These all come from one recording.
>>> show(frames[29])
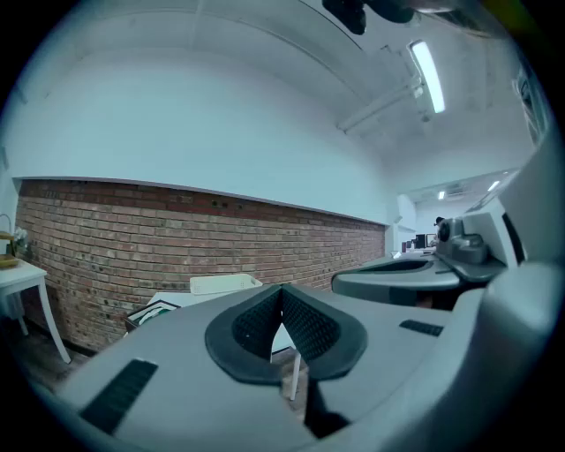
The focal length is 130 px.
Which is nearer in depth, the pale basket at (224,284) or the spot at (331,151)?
pale basket at (224,284)
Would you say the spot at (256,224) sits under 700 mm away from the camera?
no
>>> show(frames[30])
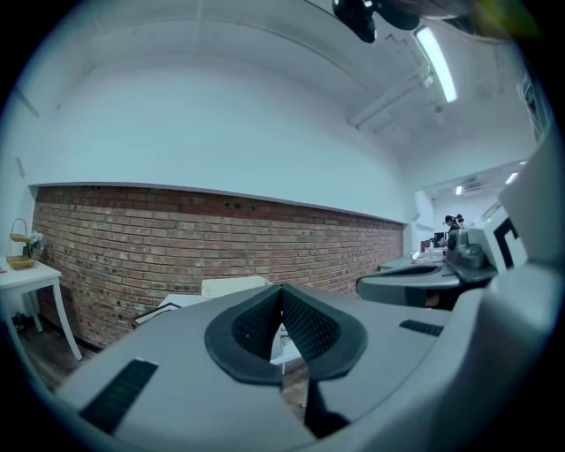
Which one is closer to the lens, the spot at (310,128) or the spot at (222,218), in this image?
spot at (222,218)
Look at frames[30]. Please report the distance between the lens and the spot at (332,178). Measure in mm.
1142
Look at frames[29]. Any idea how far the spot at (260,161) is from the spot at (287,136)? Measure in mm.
415
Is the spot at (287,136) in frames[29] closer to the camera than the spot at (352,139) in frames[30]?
yes
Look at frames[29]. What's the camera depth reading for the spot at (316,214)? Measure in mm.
1370
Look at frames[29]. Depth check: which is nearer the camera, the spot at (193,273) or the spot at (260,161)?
spot at (193,273)
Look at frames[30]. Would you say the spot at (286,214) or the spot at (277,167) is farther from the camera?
spot at (286,214)
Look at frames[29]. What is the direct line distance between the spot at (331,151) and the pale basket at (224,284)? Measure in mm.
1684
